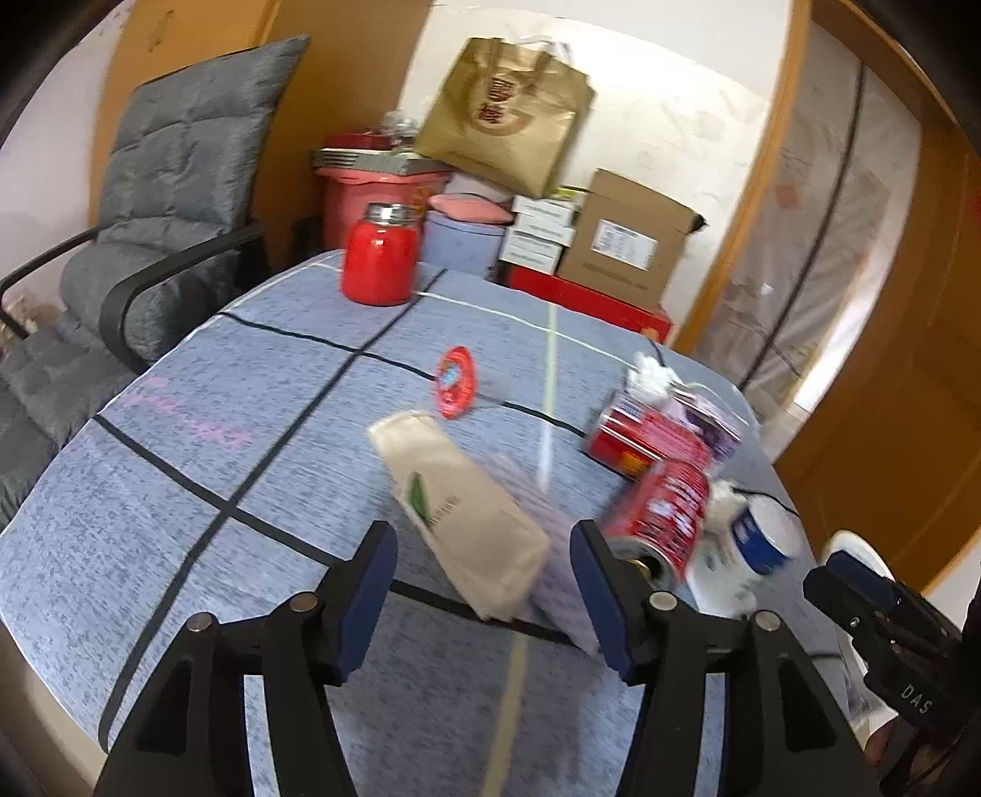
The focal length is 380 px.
how long is the thing, the beige paper packet Answer: 9.1 cm
dist the beige paper packet at pixel column 457, row 509 to the red jar at pixel column 381, row 258? Answer: 29.8 cm
Judging by the image, how wide do you think the beige paper packet is? Answer: 3.7 cm
From the red round lid at pixel column 457, row 384, how far is the blue checked tablecloth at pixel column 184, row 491? Answer: 18.2 cm
